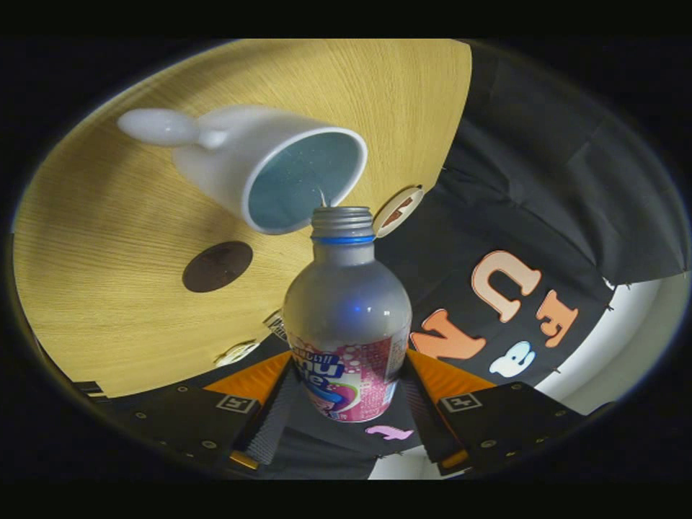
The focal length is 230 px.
Query: whats closer to the camera the spot at (x=153, y=213) or the spot at (x=265, y=136)
Result: spot at (x=265, y=136)
Query: whats closer to the camera the spot at (x=521, y=228) or the spot at (x=326, y=228)
Result: spot at (x=326, y=228)
Query: whats closer to the camera the spot at (x=494, y=318) or the spot at (x=440, y=419)
Result: spot at (x=440, y=419)
